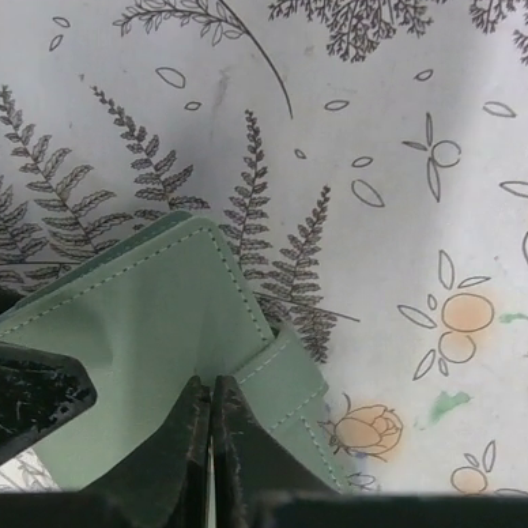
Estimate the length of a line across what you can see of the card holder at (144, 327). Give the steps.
Physical size ≈ 7.8 cm
Edges: (50, 472), (294, 332)
Size in pixels = √((294 − 50)² + (472 − 332)²) = 281 px
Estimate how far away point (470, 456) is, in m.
0.167
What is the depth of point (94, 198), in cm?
17.0
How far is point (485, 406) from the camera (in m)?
0.161
